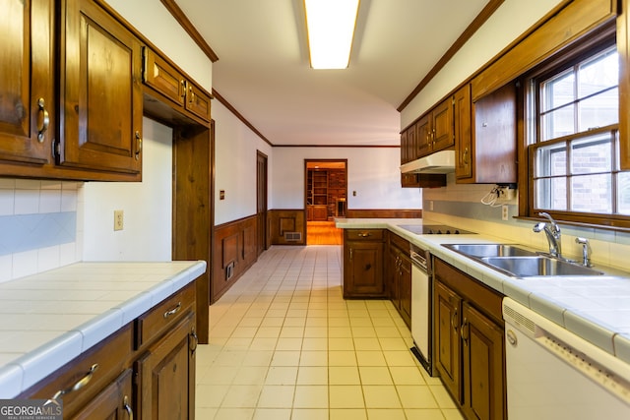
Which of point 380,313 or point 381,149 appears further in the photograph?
point 381,149

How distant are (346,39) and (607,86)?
61.6 inches

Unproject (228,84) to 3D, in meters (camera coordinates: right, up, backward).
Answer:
(-0.93, 1.36, -3.36)

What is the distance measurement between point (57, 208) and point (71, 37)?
30.4 inches

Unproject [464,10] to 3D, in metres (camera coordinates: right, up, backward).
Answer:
(0.98, 1.32, -2.04)

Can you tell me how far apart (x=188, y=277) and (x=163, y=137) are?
1482mm

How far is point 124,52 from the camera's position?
144cm

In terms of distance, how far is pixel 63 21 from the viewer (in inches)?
42.4

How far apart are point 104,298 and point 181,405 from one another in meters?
0.64

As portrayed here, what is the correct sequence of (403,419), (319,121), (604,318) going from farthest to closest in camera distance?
1. (319,121)
2. (403,419)
3. (604,318)

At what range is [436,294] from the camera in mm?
1979

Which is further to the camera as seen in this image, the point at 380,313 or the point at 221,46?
the point at 380,313

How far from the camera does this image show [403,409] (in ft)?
5.82

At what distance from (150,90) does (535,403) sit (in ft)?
7.02

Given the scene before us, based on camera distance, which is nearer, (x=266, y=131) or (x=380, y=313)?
(x=380, y=313)

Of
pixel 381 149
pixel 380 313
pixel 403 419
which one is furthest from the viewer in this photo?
pixel 381 149

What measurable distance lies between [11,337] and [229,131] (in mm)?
3818

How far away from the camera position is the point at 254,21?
2145 mm

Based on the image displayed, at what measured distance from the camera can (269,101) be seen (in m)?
4.01

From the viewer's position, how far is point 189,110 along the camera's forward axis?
2143 millimetres

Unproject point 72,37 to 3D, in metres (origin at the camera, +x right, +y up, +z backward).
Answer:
(-0.87, 0.62, -1.11)

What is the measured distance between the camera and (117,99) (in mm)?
1379

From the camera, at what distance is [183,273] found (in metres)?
1.35
